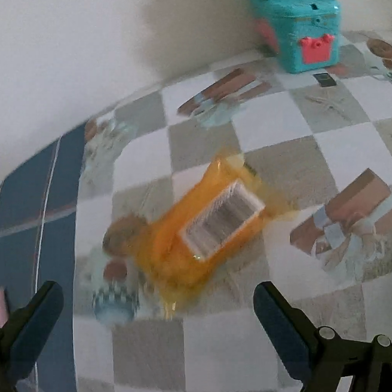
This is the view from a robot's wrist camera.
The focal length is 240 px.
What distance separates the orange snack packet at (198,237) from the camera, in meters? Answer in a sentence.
Relative to the camera, the orange snack packet at (198,237) sits at a depth of 0.138 m.
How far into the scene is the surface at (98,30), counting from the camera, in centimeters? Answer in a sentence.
In this image, the depth of the surface at (98,30) is roughly 20.8 cm.
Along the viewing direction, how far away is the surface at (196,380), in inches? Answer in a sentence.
The surface at (196,380) appears at a camera distance of 5.2 in.
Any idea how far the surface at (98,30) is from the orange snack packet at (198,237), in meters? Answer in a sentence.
Between the surface at (98,30) and the orange snack packet at (198,237), the distance is 0.253 m.
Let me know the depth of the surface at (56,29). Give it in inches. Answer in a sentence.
Relative to the camera, the surface at (56,29) sits at a depth of 7.4 in.
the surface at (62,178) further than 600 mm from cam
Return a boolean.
false
